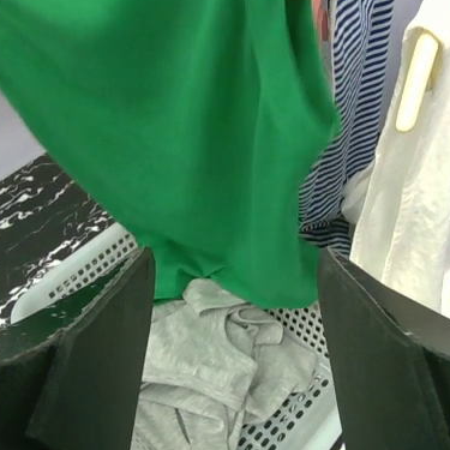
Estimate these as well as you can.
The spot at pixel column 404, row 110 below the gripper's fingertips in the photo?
No.
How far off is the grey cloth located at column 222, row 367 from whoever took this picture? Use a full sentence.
The grey cloth located at column 222, row 367 sits 48.2cm from the camera.
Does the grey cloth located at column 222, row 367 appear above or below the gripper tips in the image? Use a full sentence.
The grey cloth located at column 222, row 367 appears below the gripper tips in the image.
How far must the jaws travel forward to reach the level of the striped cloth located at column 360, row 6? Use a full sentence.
The remaining forward travel before the fingers are even with the striped cloth located at column 360, row 6 is 32.2cm.
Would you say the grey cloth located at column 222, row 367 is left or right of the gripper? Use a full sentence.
To center on the grey cloth located at column 222, row 367, the arm must translate left.
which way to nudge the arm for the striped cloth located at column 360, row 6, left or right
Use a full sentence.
With the gripper as reference, the striped cloth located at column 360, row 6 sits to the right.
